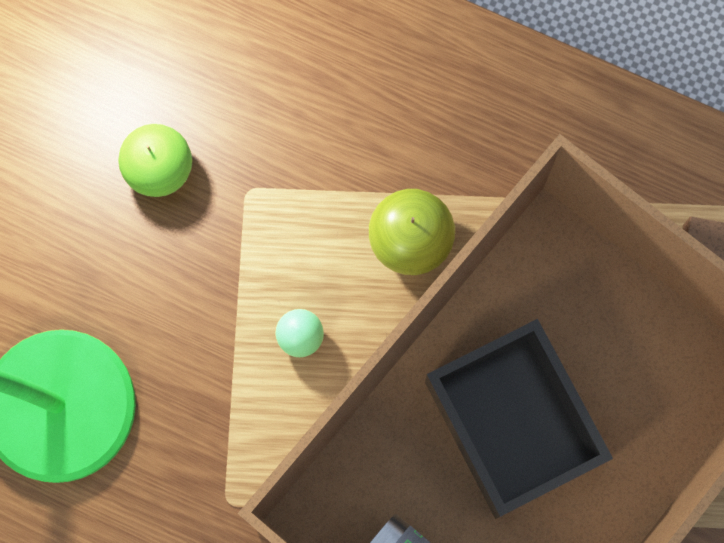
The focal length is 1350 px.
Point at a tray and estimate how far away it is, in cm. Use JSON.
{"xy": [516, 418], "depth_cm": 111.3}
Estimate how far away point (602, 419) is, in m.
1.115
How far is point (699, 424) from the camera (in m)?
1.113
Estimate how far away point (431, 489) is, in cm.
110.5
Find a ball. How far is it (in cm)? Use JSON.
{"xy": [299, 332], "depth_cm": 109.8}
